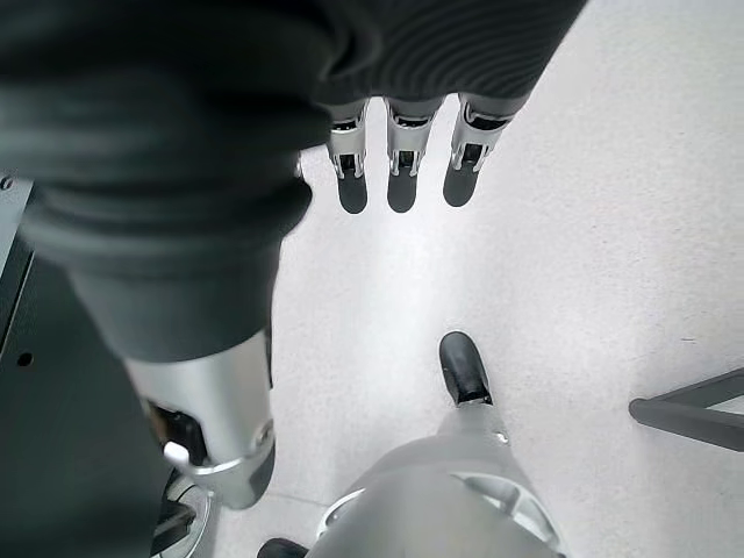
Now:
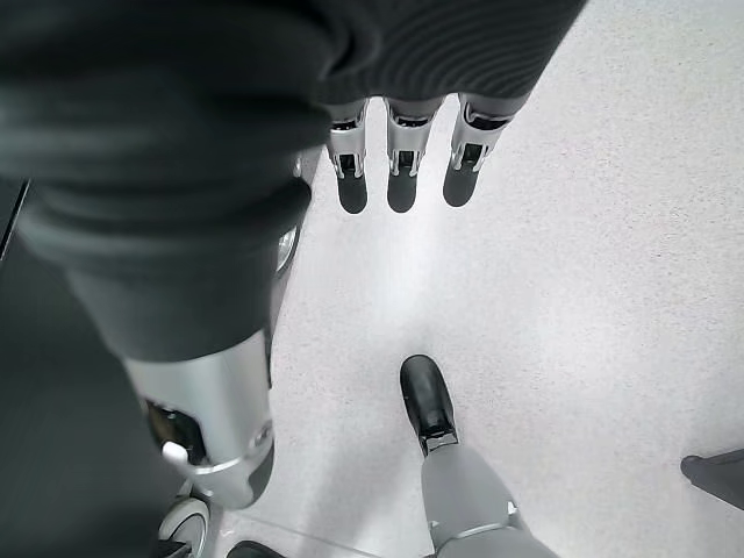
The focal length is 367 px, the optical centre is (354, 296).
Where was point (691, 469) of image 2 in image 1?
[637, 410]
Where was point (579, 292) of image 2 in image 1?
[527, 264]
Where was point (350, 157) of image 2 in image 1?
on the gripper
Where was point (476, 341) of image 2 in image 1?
[440, 314]
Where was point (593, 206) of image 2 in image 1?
[533, 189]
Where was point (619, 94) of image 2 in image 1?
[548, 93]
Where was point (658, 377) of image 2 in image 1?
[601, 332]
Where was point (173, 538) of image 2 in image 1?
[178, 501]
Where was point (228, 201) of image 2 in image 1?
on the gripper
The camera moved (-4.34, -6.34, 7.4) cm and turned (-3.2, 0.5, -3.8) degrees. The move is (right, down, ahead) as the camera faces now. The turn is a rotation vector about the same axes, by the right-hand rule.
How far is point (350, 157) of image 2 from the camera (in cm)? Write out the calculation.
In image 1: it moves with the camera, so can't triangulate
Depth ≈ 15.7 cm
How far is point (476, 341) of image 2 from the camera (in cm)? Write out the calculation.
In image 1: (440, 314)
Lens distortion: small
With the camera's turn undone = (440, 314) rotated by (3.2, -0.5, 3.8) degrees = (436, 299)
Disparity in y = 299 - 341 = -42 px
Pixels from centre = 299 - 296 = 3 px
Depth = (focal length * move down - pixels from centre * move ahead) / disparity = (367 * (-6.34) - 3 * 7.4) / (-42) = (-2326.78 - 22.2) / (-42) = -2348.98 / (-42) = 55.9 cm
